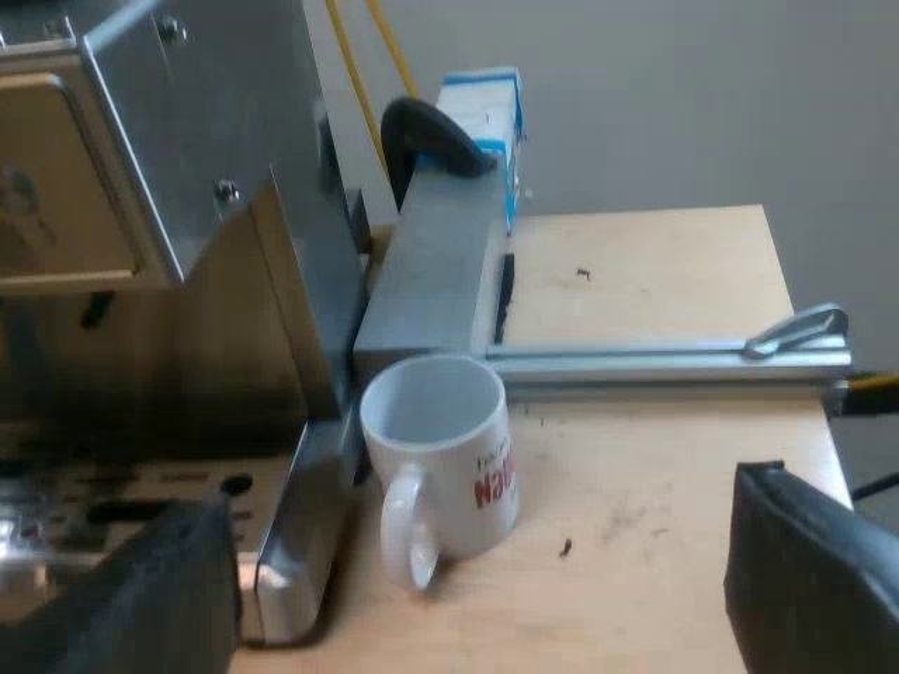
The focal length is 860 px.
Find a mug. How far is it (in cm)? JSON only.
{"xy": [447, 450], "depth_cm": 44.0}
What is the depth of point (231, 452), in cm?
51.2
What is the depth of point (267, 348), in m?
0.509
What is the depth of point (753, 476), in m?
0.102
